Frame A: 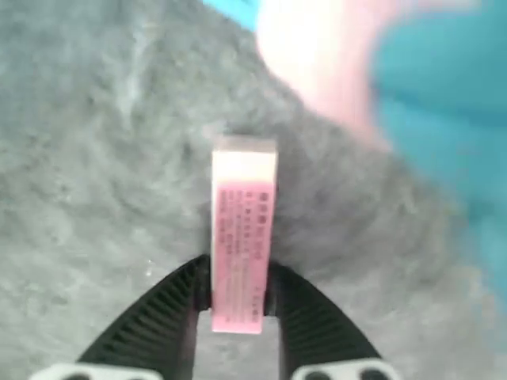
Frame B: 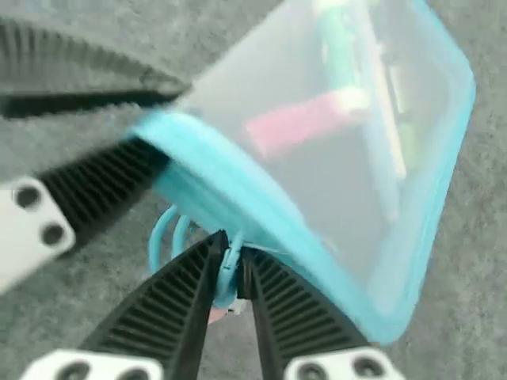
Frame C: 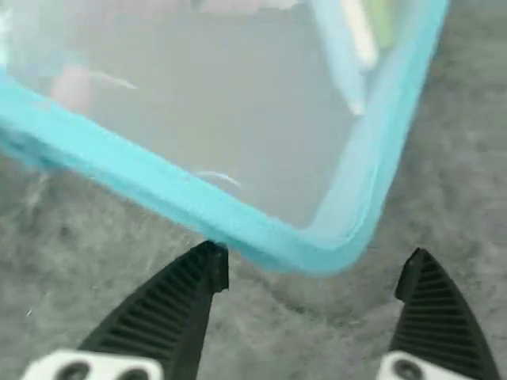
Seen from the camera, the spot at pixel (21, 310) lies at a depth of 18.1 centimeters.
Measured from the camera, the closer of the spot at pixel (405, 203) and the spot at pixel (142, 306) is the spot at pixel (142, 306).
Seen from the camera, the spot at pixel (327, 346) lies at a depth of 19.7 centimeters.
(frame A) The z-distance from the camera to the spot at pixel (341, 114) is 9.4 centimeters.
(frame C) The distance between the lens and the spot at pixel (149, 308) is 9.2 centimeters.
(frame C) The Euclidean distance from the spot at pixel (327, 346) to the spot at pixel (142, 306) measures 13.7 centimeters.
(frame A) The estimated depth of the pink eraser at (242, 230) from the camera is 9.4 centimeters.
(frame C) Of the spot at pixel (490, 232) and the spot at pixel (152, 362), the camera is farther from the spot at pixel (490, 232).
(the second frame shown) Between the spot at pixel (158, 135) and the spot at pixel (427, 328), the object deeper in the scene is the spot at pixel (427, 328).
